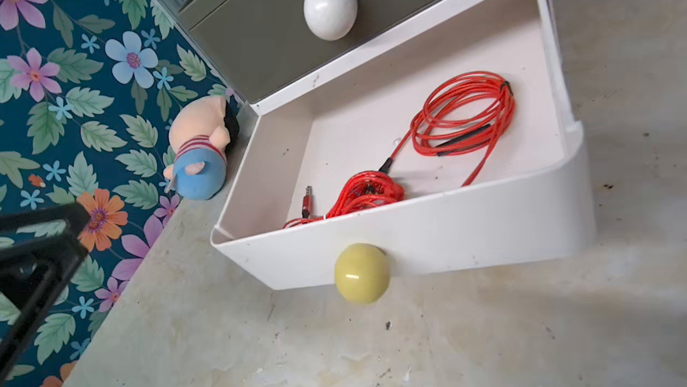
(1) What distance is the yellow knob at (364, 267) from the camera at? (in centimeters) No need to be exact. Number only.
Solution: 17
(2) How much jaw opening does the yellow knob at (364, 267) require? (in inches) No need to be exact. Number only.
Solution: 1
